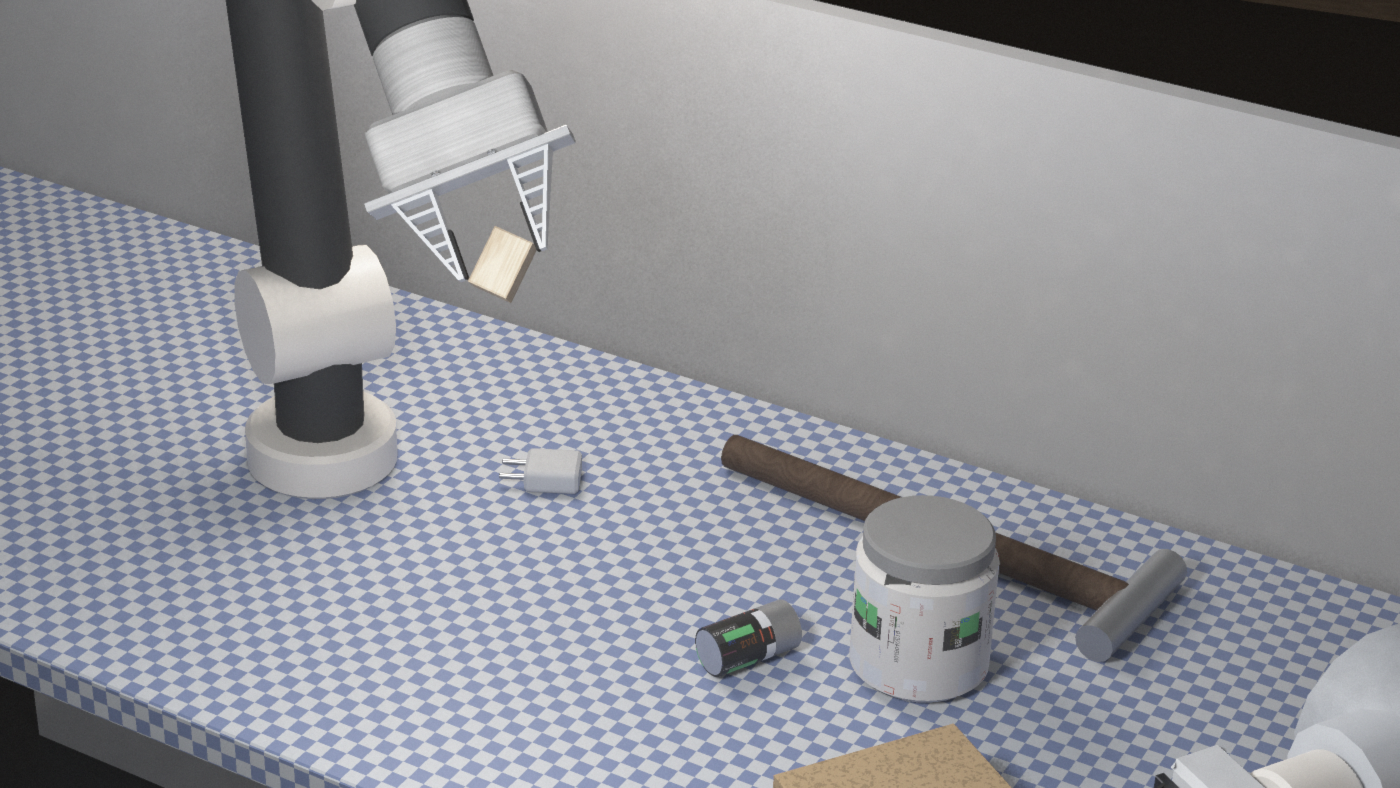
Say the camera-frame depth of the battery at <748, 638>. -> around 1.67 m
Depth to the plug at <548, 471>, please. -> around 1.85 m
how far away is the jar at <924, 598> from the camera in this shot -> around 1.61 m
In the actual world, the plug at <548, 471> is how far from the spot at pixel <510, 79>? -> around 0.43 m
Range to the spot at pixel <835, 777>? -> around 1.52 m
